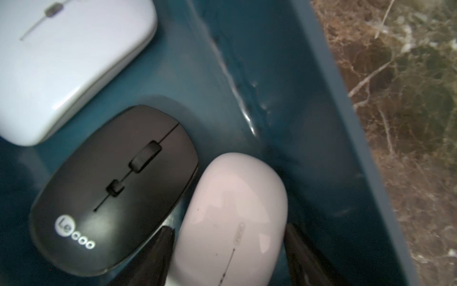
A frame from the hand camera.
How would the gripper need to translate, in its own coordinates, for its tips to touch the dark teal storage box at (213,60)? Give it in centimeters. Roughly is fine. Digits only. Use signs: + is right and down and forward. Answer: (-1, -9, +6)
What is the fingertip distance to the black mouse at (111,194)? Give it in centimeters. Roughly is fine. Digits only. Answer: 7
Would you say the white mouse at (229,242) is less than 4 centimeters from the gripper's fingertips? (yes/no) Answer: yes
